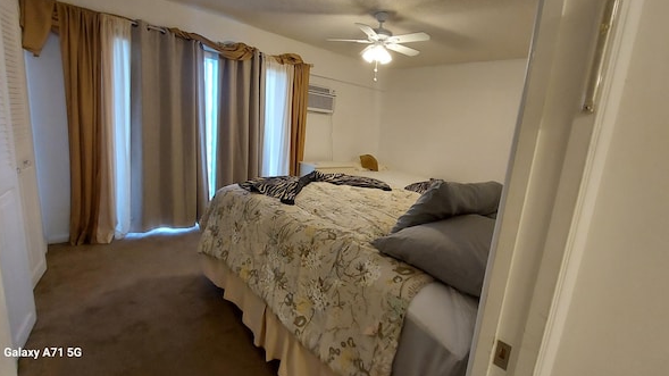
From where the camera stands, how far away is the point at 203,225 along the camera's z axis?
2.34 m

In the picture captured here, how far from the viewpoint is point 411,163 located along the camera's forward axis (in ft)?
16.1

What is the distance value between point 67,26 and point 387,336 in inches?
133

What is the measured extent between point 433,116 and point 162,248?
400 cm

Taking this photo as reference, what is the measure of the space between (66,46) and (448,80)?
14.3 ft

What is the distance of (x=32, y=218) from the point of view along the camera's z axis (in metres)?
2.13

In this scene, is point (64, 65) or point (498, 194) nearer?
point (498, 194)

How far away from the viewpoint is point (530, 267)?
451mm

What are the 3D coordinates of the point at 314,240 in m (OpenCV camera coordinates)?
(-0.10, 0.25, 1.43)

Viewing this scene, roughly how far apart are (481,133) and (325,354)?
3858 millimetres

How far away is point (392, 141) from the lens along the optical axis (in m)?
5.14

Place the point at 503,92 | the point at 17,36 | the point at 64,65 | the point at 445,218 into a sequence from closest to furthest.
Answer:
the point at 445,218
the point at 17,36
the point at 64,65
the point at 503,92

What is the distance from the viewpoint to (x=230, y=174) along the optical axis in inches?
140

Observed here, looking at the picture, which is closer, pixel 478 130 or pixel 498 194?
pixel 498 194

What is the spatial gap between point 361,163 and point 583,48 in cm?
447

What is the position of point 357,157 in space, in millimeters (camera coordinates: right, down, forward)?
(403, -535, 5103)

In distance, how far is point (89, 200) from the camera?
2.80 metres

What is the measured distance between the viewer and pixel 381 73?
5.07 meters

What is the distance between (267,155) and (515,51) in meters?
3.32

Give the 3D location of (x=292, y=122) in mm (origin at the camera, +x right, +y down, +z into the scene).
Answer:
(-564, -899, 4024)

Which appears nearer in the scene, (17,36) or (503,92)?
(17,36)

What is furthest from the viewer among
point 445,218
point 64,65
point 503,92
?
point 503,92

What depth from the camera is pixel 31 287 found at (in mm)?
1731
